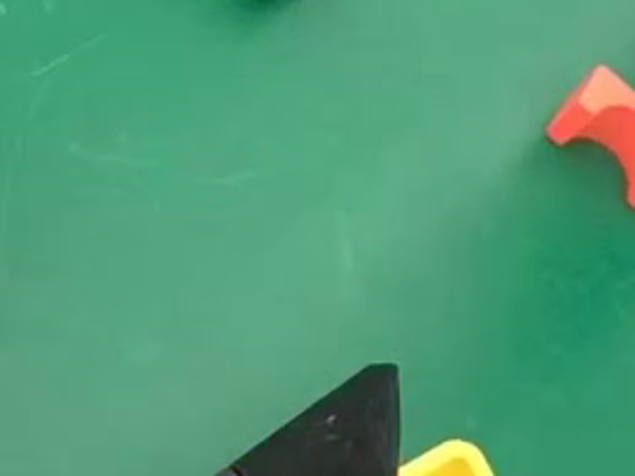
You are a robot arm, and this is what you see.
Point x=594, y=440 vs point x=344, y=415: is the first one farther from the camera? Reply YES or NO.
YES
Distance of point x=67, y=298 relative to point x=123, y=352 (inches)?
around 1.0 inches
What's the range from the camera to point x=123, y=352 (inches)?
around 10.5 inches
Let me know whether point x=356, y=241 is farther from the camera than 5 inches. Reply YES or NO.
YES
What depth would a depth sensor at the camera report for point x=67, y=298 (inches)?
around 10.6 inches
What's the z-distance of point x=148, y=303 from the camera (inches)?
around 10.9 inches
